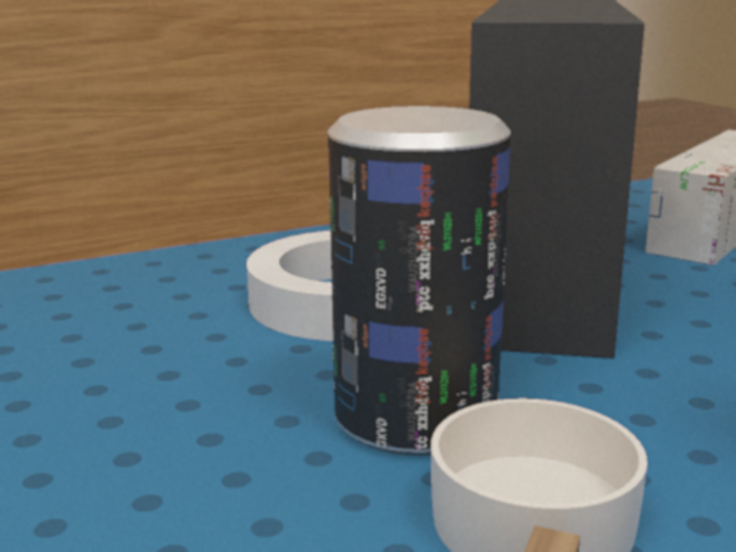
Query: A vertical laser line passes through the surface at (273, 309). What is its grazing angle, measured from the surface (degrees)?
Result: 0°
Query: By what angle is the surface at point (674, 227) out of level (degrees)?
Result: 90°
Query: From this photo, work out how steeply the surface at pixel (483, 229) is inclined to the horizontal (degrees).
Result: 90°
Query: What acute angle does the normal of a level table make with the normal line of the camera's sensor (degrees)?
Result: 71°
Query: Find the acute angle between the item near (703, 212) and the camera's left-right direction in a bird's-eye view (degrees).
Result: 53°
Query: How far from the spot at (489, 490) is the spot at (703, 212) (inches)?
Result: 11.9 in
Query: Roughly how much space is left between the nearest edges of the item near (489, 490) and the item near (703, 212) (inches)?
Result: 10.5 in
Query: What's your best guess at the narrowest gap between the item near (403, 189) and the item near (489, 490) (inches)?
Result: 0.5 in
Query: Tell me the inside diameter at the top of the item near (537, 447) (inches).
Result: 2.5 in
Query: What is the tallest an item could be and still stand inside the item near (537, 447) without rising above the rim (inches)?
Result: 0.9 in
